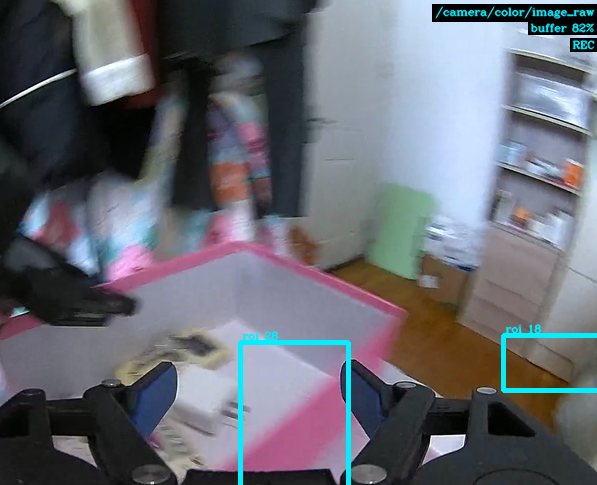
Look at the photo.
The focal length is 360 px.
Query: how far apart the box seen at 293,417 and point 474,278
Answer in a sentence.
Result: As the crow flies, the box seen at 293,417 to point 474,278 is 77.5 inches.
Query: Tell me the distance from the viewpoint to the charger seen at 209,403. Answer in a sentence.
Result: The charger seen at 209,403 has a depth from the camera of 11.2 inches.
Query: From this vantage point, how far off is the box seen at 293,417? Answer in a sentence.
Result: The camera sees the box seen at 293,417 at a depth of 7.4 inches.
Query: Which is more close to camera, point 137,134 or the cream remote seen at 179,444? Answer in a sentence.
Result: Measured from the camera, the closer of point 137,134 and the cream remote seen at 179,444 is the cream remote seen at 179,444.
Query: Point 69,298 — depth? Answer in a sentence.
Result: Judging by eye, point 69,298 is 7.8 inches from the camera.
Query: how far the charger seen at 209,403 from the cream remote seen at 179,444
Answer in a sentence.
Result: The distance from the charger seen at 209,403 to the cream remote seen at 179,444 is 1.9 inches.
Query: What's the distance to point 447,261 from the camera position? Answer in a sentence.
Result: Relative to the camera, point 447,261 sits at a depth of 82.5 inches.
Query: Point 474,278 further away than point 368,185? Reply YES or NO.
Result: NO.
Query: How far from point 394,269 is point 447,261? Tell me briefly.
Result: The distance of point 447,261 from point 394,269 is about 19.9 inches.
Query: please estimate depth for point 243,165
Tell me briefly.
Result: Measured from the camera, point 243,165 is 47.7 inches away.
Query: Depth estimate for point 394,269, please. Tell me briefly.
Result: Along the camera's viewing axis, point 394,269 is 100.0 inches out.
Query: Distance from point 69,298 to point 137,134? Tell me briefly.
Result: The distance separating point 137,134 and point 69,298 is roughly 26.6 inches.
